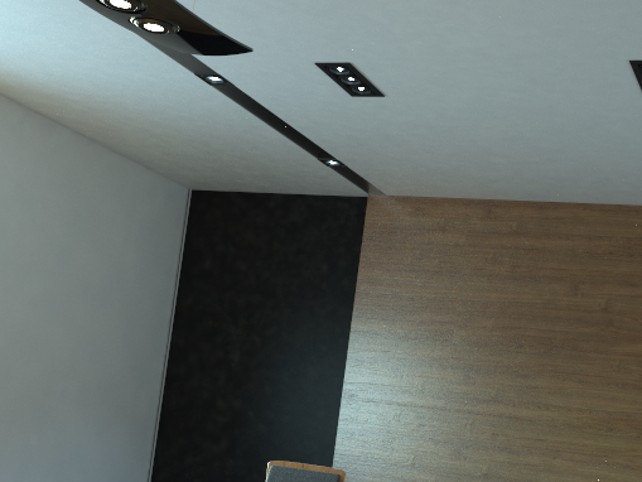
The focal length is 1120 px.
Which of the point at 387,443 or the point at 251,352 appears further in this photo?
the point at 251,352

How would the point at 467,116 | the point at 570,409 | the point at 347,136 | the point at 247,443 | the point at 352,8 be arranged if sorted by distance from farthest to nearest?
the point at 247,443 → the point at 570,409 → the point at 347,136 → the point at 467,116 → the point at 352,8

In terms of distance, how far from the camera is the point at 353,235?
445 inches

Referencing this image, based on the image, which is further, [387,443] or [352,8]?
[387,443]

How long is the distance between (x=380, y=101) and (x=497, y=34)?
5.57 ft

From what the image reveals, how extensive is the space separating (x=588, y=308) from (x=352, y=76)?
11.8 ft

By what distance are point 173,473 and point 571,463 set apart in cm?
422

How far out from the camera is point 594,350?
9.96m

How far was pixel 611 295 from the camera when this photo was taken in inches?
394

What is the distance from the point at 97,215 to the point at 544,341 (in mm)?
4355

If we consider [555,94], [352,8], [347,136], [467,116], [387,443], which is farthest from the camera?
[387,443]

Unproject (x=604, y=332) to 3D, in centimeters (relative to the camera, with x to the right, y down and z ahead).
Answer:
(256, 82, 995)

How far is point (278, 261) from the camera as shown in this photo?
38.1 ft

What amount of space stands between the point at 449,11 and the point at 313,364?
17.8 feet

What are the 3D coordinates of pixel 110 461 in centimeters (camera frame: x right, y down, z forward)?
(-210, 219, 1108)

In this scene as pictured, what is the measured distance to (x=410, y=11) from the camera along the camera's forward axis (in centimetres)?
655

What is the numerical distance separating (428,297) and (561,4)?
495cm

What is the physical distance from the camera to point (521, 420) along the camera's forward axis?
33.1 feet

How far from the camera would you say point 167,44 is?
13.6 feet

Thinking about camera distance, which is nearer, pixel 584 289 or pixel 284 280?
pixel 584 289

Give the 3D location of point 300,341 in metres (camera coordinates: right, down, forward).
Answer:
(-0.20, 1.01, 11.30)

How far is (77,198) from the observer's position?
34.5 feet

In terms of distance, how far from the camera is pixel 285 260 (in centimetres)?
1157
